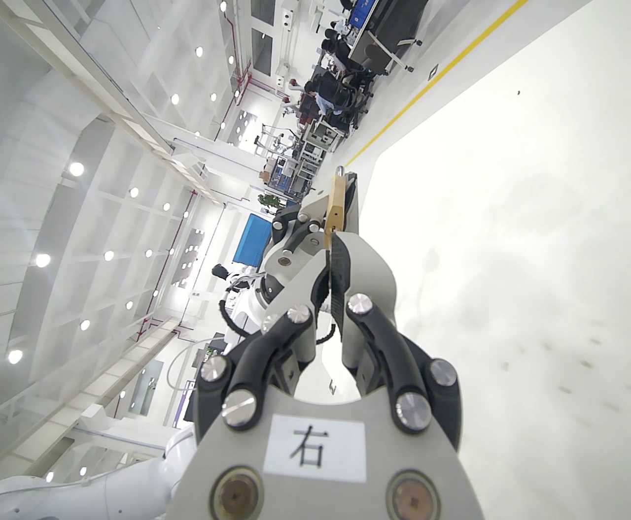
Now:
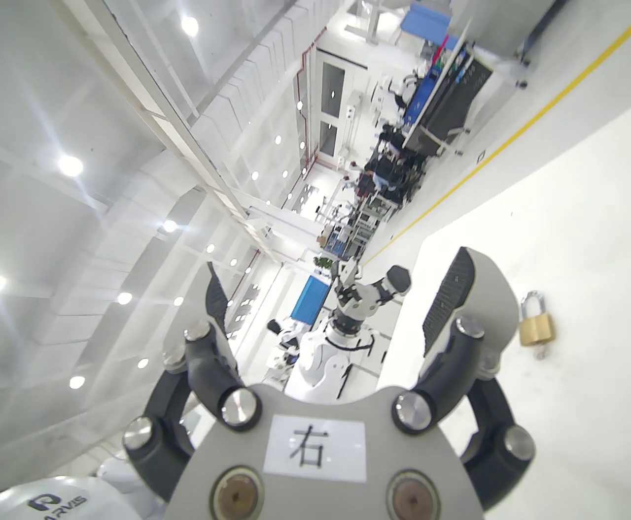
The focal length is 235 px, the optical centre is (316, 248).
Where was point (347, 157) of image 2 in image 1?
[286, 77]
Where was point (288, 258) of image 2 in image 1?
[230, 198]
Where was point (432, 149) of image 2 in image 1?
[381, 64]
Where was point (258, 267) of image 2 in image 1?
[197, 210]
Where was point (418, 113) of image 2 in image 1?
[366, 14]
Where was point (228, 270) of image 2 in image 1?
[162, 216]
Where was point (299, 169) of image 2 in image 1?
[231, 91]
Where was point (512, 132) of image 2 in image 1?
[467, 42]
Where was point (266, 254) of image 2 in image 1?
[205, 195]
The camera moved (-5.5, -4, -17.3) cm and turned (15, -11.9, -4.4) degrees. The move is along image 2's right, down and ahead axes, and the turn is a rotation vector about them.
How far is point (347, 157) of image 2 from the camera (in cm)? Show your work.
Same point in image 1: (286, 77)
Lens distortion: small
With the camera's turn undone = (286, 77) rotated by (-15, 11.9, 4.4) degrees = (345, 158)
Parallax in x = 345 - 347 = -2 px, too small to triangulate
Depth ≈ 692.6 cm
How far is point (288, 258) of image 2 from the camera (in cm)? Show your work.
Same point in image 1: (230, 198)
Lens distortion: small
With the camera's turn undone = (230, 198) rotated by (-15, 11.9, 4.4) degrees = (285, 257)
Parallax in x = 285 - 288 = -3 px, too small to triangulate
Depth ≈ 681.6 cm
